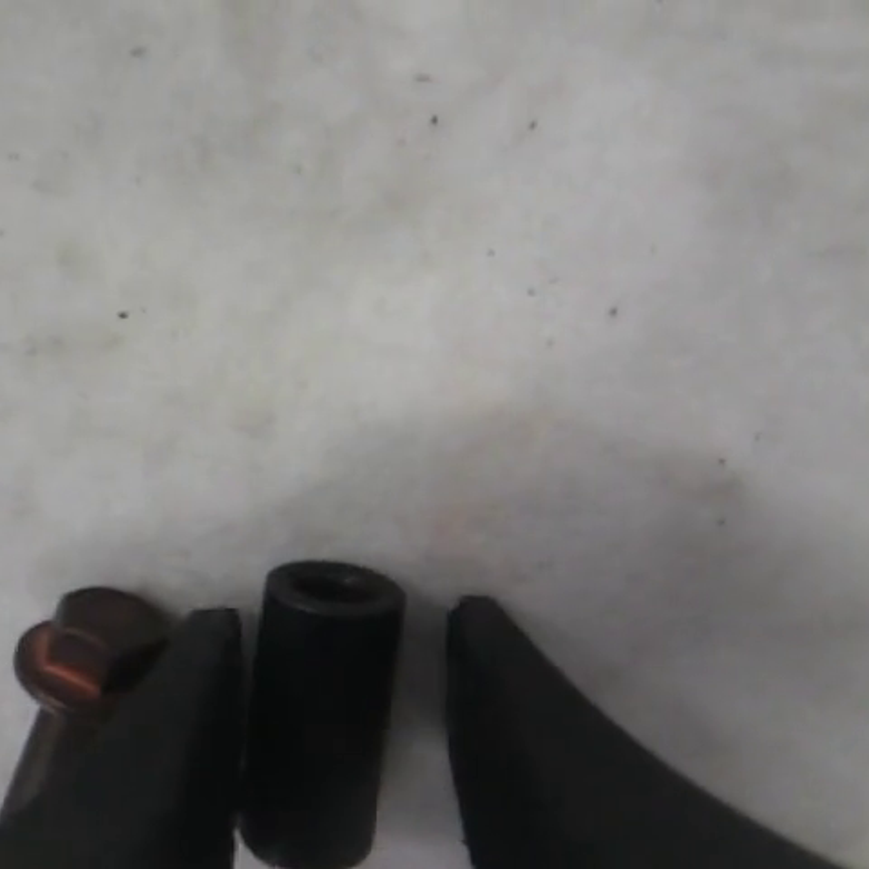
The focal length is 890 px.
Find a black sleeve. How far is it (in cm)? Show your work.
Pixel: (324, 725)
Edges: (248, 706), (387, 726)
Span in the image = √((387 - 248)² + (726 - 706)²) = 140 px
Physical span ≈ 1.7 cm
Distance = focal length · physical span / span in the image = 890 · 1.7 / 140 = 10.8 cm
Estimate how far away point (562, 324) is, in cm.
11.1
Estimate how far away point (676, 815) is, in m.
0.067
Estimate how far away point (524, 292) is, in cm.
11.1
